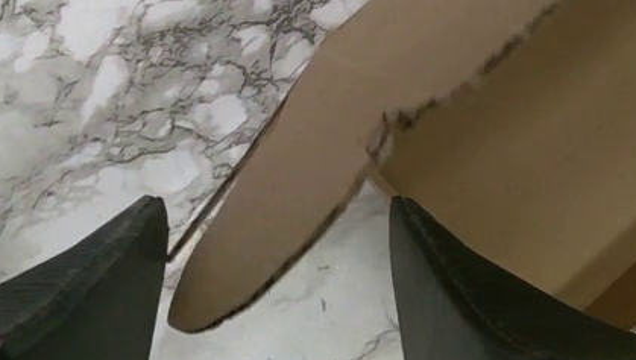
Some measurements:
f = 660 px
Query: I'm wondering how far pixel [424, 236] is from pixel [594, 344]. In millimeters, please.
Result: 48
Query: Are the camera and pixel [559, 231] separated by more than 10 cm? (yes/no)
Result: Yes
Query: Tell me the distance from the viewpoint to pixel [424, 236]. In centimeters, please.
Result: 11.7
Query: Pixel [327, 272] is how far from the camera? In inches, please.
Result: 14.2
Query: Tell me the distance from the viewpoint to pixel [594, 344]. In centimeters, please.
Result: 7.1
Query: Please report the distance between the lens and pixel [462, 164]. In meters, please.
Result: 0.356
